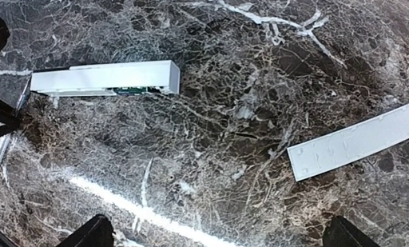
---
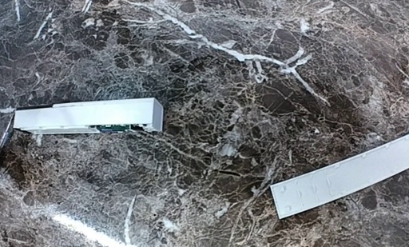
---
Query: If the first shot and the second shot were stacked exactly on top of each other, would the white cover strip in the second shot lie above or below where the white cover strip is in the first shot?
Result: Below
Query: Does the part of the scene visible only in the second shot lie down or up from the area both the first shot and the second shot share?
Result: Up
